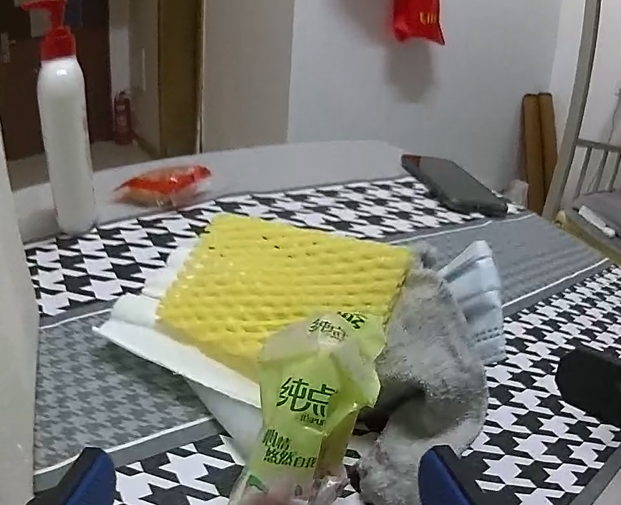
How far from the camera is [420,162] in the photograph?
0.546m

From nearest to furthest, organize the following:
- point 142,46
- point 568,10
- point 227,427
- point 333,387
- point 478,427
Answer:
point 333,387 → point 478,427 → point 227,427 → point 568,10 → point 142,46

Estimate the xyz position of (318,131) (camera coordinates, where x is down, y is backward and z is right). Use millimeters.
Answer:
(-422, -1495, 33)

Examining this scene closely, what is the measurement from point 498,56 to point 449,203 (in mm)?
1769

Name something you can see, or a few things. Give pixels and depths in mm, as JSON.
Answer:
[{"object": "leaning grey sock", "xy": [427, 384], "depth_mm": 158}, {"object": "green packet", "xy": [311, 405], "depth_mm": 121}]

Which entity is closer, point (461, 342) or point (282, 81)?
point (461, 342)

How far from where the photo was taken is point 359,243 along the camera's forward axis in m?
0.205

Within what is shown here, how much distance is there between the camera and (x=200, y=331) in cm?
19.9

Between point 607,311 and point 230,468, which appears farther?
point 607,311

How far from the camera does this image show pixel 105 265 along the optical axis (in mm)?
292

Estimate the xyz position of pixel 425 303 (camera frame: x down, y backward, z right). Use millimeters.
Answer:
(20, -179, 48)

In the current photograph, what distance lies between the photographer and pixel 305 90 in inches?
55.10

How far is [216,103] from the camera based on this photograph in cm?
189.3

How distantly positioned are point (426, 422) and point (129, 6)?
3875mm

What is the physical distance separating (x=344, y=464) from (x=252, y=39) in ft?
5.334

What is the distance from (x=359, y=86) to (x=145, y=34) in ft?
6.788

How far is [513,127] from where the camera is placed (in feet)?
6.764

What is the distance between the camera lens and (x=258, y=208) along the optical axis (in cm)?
39.4
